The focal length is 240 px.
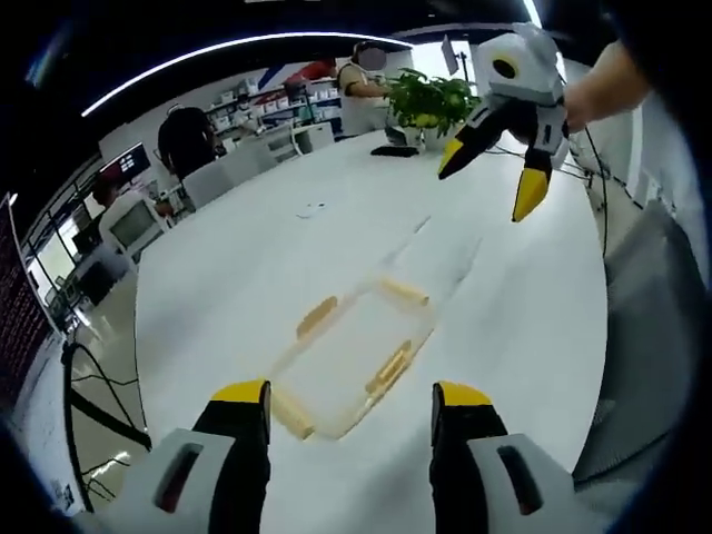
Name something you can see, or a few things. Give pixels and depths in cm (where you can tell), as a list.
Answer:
- tabletop (335,234): 41.6 cm
- yellow latches (392,365): 18.9 cm
- clear plastic food container (355,358)
- potted plant (427,104): 60.5 cm

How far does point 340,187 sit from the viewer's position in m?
0.59

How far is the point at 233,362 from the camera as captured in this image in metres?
0.25

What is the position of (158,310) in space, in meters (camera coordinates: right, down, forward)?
(-0.396, 0.073, 0.356)

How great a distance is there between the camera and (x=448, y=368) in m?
0.20

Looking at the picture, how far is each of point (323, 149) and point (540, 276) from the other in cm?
110.4

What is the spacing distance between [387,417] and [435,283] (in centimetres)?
17.4

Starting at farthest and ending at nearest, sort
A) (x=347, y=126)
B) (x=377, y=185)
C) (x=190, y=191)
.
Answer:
(x=347, y=126) > (x=190, y=191) > (x=377, y=185)

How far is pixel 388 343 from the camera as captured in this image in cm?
23.8

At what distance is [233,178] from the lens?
907 mm

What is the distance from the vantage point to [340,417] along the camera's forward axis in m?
0.19

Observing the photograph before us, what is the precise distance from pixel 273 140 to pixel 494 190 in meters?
3.12

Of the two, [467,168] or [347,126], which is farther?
[347,126]

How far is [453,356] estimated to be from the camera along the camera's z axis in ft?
0.69

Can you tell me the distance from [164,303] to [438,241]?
1.766 ft

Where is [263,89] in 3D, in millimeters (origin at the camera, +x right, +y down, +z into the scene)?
(-2044, -4234, 3835)

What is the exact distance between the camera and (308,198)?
57.5cm

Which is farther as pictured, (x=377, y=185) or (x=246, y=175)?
(x=246, y=175)
